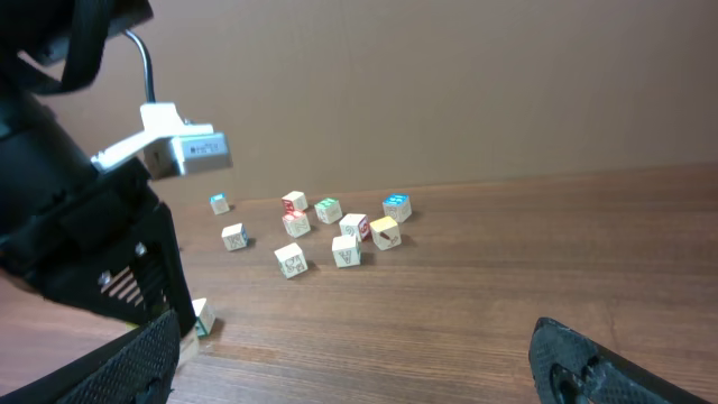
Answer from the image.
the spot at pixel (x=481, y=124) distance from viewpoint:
0.558m.
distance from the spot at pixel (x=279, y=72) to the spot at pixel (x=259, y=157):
0.176m.
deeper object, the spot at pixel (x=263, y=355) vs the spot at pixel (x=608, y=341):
The spot at pixel (x=263, y=355).
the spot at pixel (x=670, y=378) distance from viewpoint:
0.249m.
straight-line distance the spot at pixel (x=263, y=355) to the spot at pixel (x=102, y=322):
0.263m.
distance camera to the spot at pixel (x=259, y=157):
0.717m.
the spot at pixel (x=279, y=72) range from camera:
0.619m.
